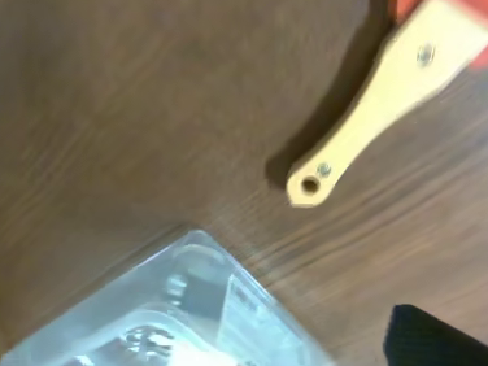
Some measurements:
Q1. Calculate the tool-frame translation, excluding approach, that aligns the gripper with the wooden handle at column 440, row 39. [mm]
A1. Right: 120 mm, then up: 45 mm.

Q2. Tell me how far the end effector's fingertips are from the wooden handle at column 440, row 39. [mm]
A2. 185 mm.

